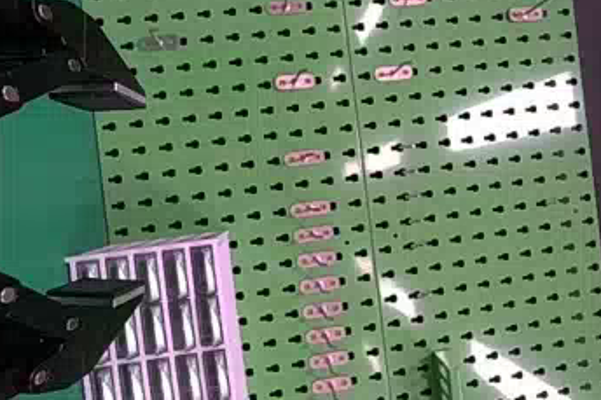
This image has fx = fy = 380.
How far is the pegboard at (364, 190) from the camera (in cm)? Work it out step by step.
True span ≈ 99.1 cm
Endpoints: (105, 190), (593, 190)
Span in pixels = 593 − 105 = 488 px
Distance = focal length × true span / span in pixels = 380 × 99.1 / 488 = 77.2 cm
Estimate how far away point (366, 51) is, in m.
0.775
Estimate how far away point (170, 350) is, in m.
0.562
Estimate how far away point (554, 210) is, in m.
0.788
